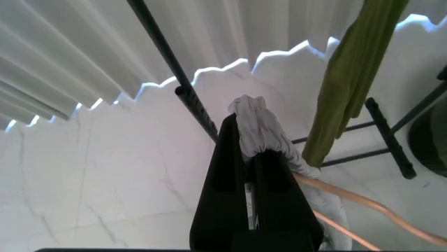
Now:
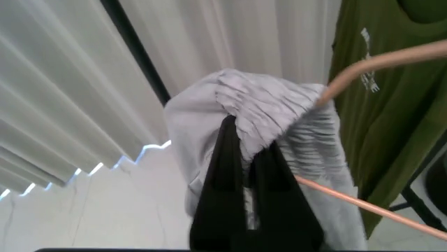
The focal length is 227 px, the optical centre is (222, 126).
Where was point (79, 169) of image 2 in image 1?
[79, 104]
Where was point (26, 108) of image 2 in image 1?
[17, 41]
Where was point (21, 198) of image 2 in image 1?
[28, 128]
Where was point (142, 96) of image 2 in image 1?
[139, 31]
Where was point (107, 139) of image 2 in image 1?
[106, 76]
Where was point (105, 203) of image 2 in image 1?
[109, 137]
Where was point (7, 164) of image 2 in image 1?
[8, 97]
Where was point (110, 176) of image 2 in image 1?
[110, 112]
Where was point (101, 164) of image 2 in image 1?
[101, 100]
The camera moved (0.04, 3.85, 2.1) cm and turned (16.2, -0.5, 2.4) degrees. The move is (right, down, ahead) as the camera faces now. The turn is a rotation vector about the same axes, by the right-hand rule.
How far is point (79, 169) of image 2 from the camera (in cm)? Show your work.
Same point in image 1: (79, 104)
Lens distortion: small
With the camera's turn undone = (79, 104) rotated by (-16.2, 0.5, -2.4) degrees = (80, 175)
Disparity in y = 175 - 169 = 6 px, too small to triangulate
Depth by eye ≈ 155.1 cm
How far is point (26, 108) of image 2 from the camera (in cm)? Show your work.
Same point in image 1: (17, 41)
Lens distortion: small
With the camera's turn undone = (17, 41) rotated by (-16.2, 0.5, -2.4) degrees = (30, 117)
Disparity in y = 117 - 108 = 9 px, too small to triangulate
Depth by eye ≈ 109.2 cm
